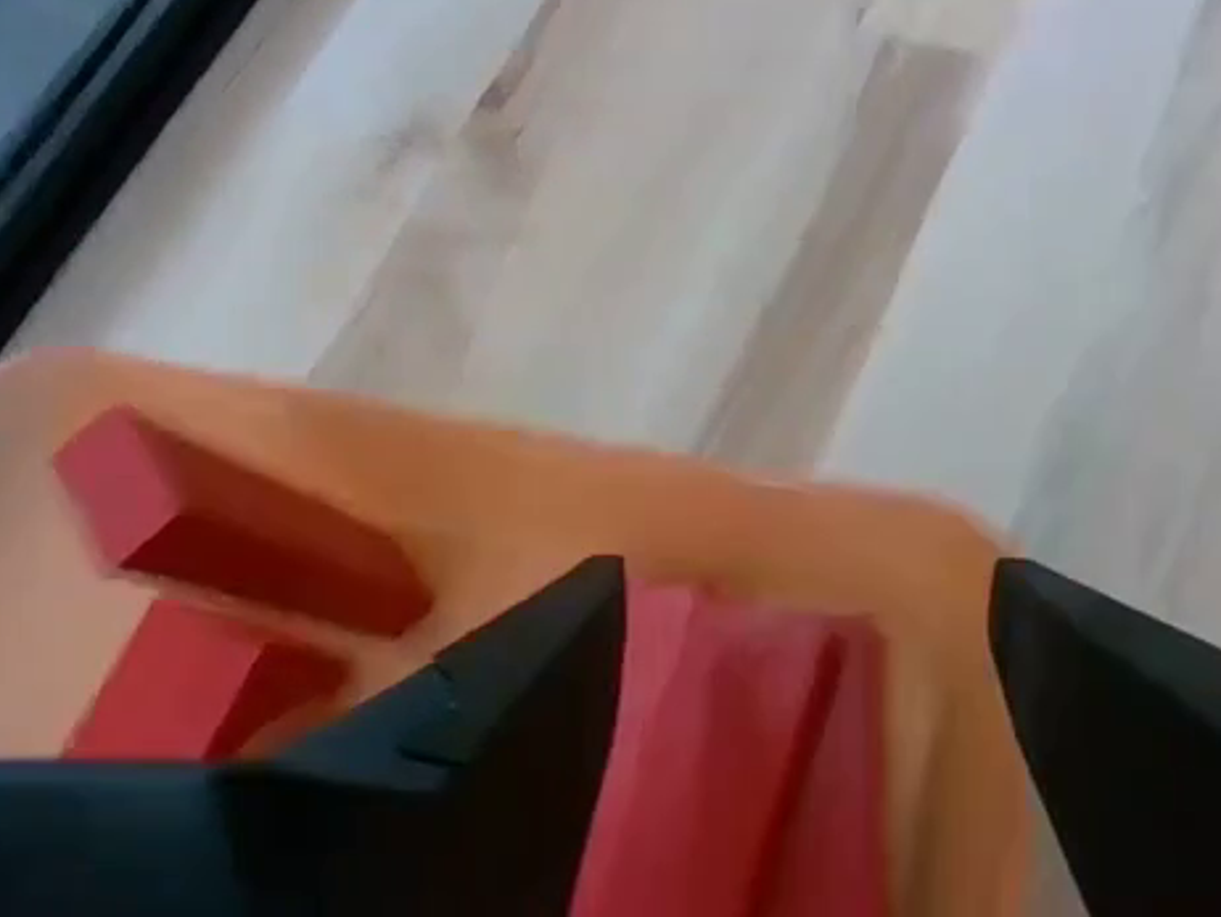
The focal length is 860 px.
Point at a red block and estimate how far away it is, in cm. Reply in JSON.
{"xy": [191, 519], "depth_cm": 12.8}
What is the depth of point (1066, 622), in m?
0.09
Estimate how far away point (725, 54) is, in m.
0.23
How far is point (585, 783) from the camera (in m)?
0.09
